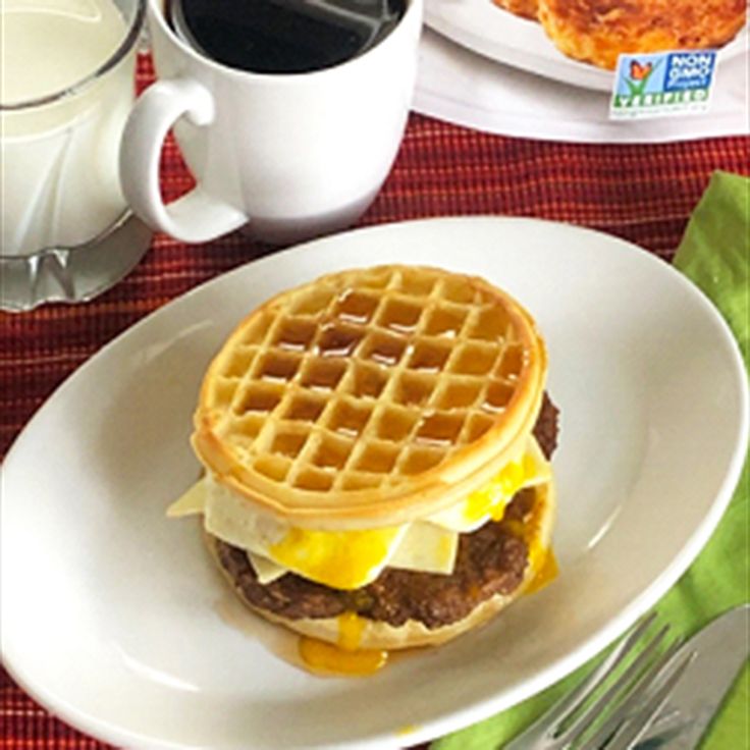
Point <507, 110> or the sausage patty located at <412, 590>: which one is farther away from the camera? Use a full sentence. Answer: Of point <507, 110> and the sausage patty located at <412, 590>, the more remote from the camera is point <507, 110>.
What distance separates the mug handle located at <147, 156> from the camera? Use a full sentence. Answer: The range from the camera to the mug handle located at <147, 156> is 70.0 cm.
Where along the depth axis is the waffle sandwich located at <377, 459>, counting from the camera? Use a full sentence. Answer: From the viewpoint of this photo, the waffle sandwich located at <377, 459> is 63.4 cm away.
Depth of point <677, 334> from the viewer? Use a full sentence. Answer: The camera sees point <677, 334> at a depth of 70.3 cm.
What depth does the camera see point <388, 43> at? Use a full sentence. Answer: Point <388, 43> sits 70.1 cm from the camera.
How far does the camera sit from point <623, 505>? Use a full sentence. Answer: Measured from the camera, point <623, 505> is 67.6 cm away.
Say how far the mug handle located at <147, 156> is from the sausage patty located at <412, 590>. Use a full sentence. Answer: The real-world distance between the mug handle located at <147, 156> and the sausage patty located at <412, 590> is approximately 16.7 cm.
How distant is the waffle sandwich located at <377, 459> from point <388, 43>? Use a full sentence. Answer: The distance of point <388, 43> from the waffle sandwich located at <377, 459> is about 14.4 cm.
